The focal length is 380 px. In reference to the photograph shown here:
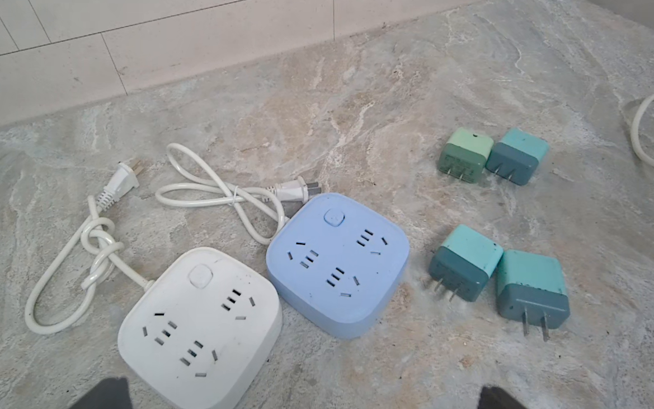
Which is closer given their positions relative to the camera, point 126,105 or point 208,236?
point 208,236

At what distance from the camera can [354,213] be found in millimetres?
327

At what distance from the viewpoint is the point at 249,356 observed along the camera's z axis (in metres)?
0.26

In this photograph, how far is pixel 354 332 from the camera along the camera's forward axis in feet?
0.93

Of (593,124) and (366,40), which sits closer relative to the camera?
(593,124)

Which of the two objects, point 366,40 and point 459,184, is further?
point 366,40

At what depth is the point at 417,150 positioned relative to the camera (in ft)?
1.38

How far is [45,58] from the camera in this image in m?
0.45

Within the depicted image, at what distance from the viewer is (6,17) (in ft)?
1.34

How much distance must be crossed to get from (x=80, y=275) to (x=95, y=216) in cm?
5.0

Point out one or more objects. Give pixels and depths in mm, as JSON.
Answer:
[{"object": "white socket block", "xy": [201, 330], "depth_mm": 264}]

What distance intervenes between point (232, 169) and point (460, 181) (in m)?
0.24

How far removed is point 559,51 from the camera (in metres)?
0.54

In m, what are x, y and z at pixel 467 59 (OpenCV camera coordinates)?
(0.197, -0.193, 0.534)

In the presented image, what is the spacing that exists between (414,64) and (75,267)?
46.7 cm

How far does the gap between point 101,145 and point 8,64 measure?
16.6 cm

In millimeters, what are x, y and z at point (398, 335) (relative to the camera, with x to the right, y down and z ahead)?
(53, 92, 294)

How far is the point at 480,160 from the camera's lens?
0.37m
